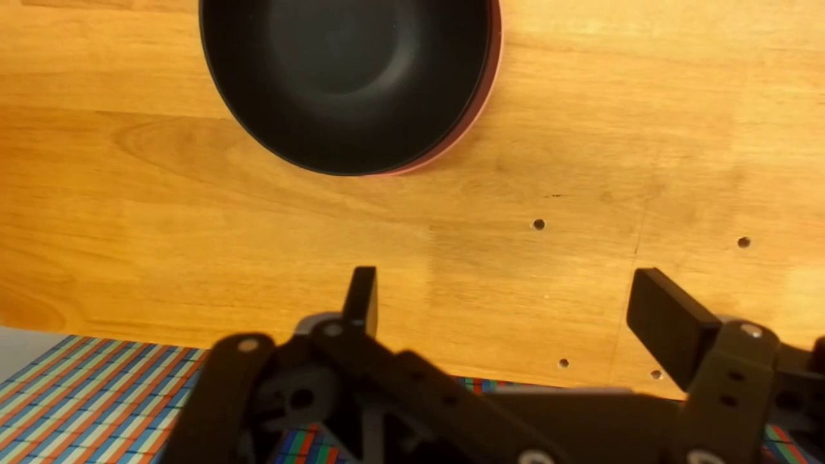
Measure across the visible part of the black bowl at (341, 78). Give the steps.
Real size: about 17.4 cm
Edge pixels: (216, 88), (491, 88)
Size in pixels = 491 - 216 = 275 px
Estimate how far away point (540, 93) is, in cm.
35.5
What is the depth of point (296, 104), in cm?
34.9
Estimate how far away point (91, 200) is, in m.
0.418
